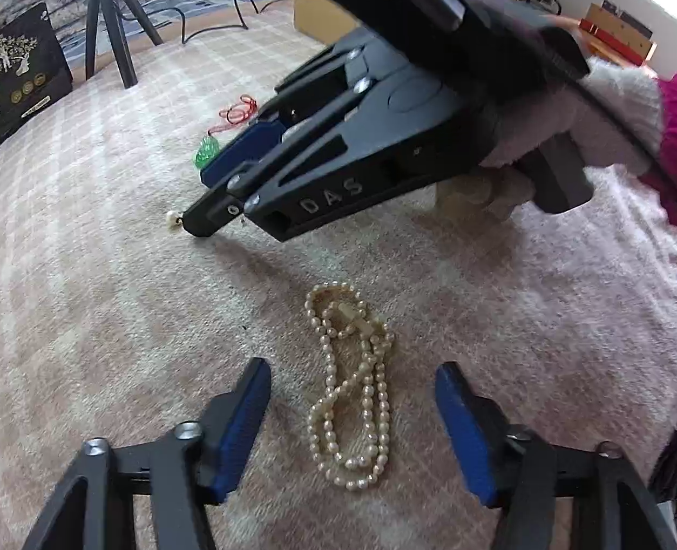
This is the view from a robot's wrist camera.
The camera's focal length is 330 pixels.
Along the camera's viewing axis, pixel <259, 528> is 9.8 cm out.
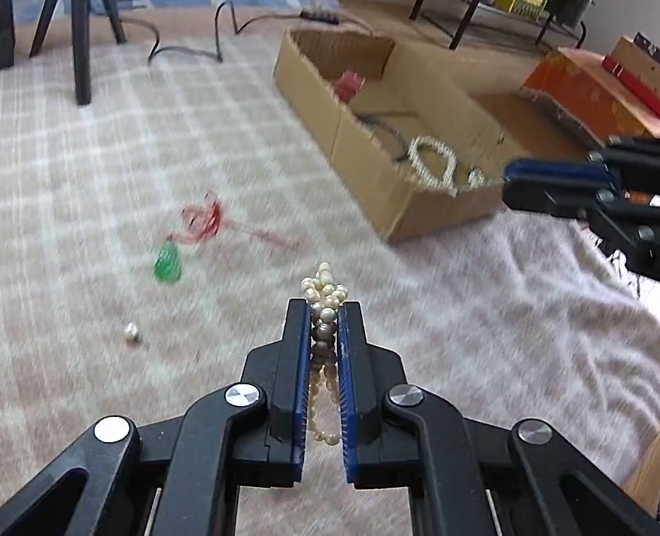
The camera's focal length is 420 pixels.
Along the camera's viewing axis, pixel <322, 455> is 22.5 cm out.
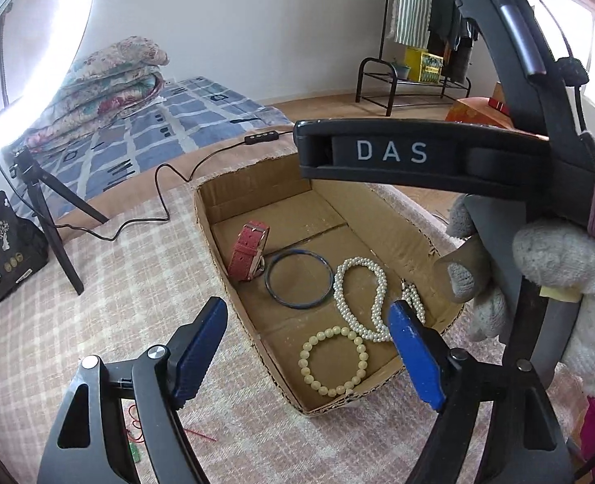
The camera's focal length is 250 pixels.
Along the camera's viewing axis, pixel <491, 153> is 5.2 cm out.
